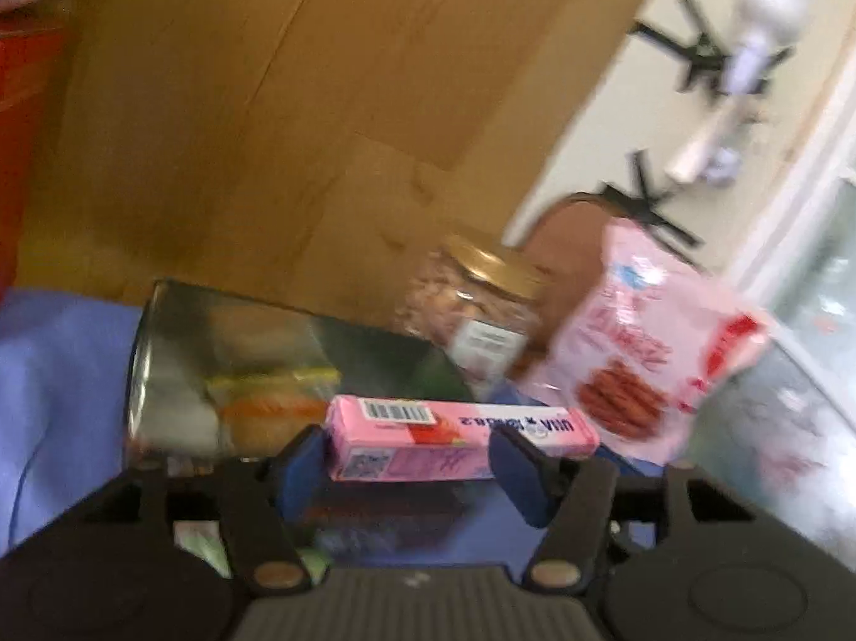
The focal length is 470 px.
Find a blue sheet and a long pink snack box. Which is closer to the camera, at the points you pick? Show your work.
Blue sheet: pixel (39, 391), depth ≈ 20.3 cm
Long pink snack box: pixel (382, 439), depth ≈ 13.8 cm
Depths: 13.8 < 20.3
Closer to the camera: long pink snack box
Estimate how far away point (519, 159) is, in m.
0.382
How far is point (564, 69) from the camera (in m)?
0.332
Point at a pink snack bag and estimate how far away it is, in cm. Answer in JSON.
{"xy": [661, 332], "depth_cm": 42.7}
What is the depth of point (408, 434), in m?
0.143
